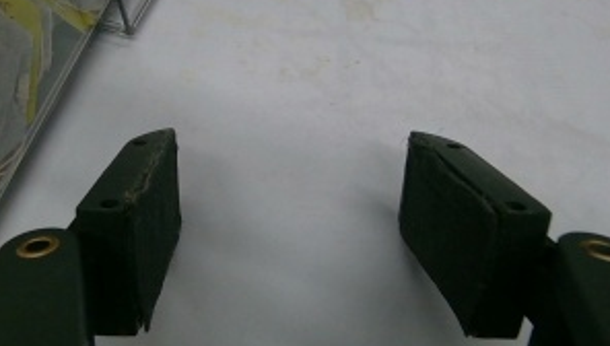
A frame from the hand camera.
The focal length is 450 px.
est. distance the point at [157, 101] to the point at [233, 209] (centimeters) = 3.9
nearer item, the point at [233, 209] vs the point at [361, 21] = point at [233, 209]
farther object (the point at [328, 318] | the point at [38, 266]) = point at [328, 318]
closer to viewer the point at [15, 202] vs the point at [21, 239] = point at [21, 239]
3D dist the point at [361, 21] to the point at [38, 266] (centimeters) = 11.9
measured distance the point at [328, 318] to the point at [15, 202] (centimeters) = 8.0
